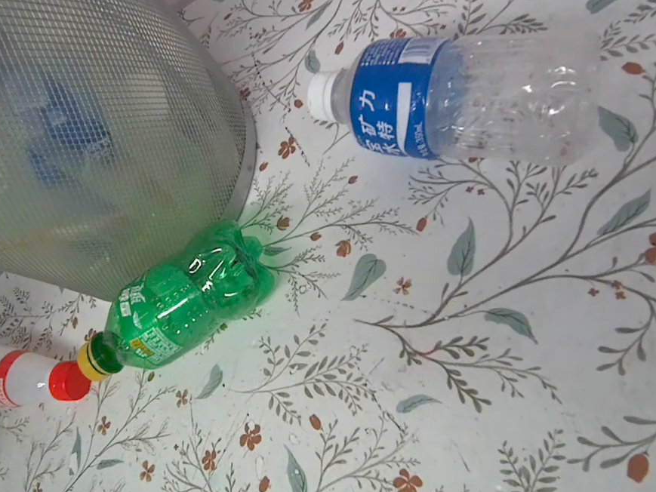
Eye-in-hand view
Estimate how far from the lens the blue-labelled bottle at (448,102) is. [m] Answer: 0.276 metres.
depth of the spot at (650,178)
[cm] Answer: 27.5 centimetres.
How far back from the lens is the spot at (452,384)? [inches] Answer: 11.1 inches.
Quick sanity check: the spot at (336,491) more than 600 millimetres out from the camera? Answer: No.
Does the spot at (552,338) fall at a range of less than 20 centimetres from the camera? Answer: No.
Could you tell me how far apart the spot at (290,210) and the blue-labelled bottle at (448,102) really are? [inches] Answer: 5.6 inches.
